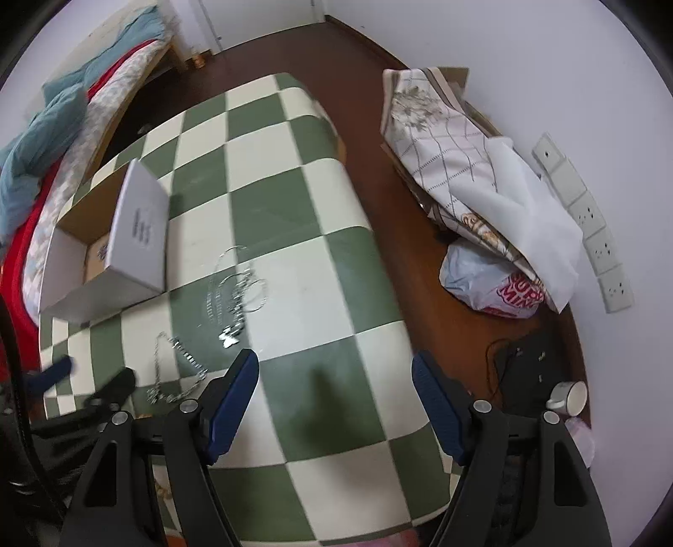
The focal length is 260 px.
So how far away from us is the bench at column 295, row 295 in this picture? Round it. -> Approximately 19 cm
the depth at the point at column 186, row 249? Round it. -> Approximately 21 cm
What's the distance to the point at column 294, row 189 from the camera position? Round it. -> Approximately 22 cm
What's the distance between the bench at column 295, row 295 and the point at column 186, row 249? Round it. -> Approximately 12 cm
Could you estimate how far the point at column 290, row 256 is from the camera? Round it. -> Approximately 20 cm
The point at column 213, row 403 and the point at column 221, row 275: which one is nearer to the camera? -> The point at column 213, row 403
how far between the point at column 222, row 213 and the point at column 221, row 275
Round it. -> Approximately 6 cm
